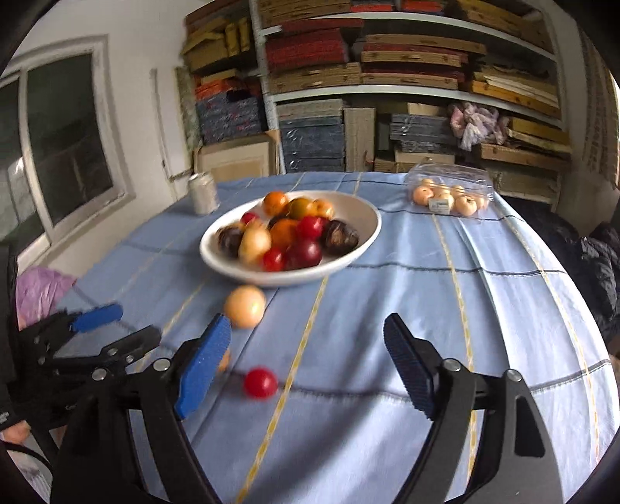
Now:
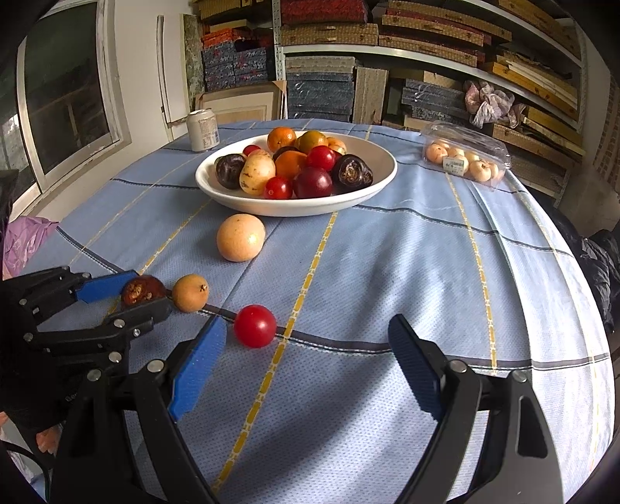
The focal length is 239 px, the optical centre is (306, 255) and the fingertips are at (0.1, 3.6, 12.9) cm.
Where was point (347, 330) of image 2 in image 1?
[337, 381]
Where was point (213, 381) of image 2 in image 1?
[230, 426]
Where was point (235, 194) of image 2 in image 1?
[236, 267]
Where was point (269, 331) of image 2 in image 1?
[273, 385]
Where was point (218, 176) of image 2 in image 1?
[220, 248]
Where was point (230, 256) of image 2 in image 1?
[237, 324]
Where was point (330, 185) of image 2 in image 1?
[319, 254]
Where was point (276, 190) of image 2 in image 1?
[271, 262]
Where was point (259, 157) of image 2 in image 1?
[255, 228]
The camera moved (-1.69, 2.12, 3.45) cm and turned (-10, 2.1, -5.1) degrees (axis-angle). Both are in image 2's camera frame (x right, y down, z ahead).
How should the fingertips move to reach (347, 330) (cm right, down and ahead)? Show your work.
Match in image 1: (337, 381)
Lens distortion: noticeable, but triangulation still works here
With the camera's turn undone = (337, 381) rotated by (10, -2.1, 5.1) degrees = (318, 333)
Disparity in x = 318 - 347 = -29 px
Pixels from centre = 318 - 306 = 12 px
Depth = (focal length * move right - pixels from centre * move ahead) / disparity = (239 * (-1.69) - 12 * 3.45) / (-29) = (-403.91 - 41.4) / (-29) = -445.31 / (-29) = 15.4 cm
Right of the camera ≈ 2.7 cm
Down from the camera ≈ 5.1 cm
Offset = (right, down, depth) - fingertips = (2.7, 5.1, 15.4) - (0.1, 3.6, 12.9) = (2.6, 1.5, 2.5) cm
Between the fingers? no
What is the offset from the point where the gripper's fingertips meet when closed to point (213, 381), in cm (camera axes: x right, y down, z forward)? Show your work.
Match in image 1: (230, 426)
Lens distortion: too large to triangulate
Estimated depth ≈ 12.6 cm
Right of the camera ≈ -5.8 cm
Down from the camera ≈ 7.9 cm
Offset = (right, down, depth) - fingertips = (-5.8, 7.9, 12.6) - (0.1, 3.6, 12.9) = (-5.9, 4.3, -0.3) cm
Between the fingers? no
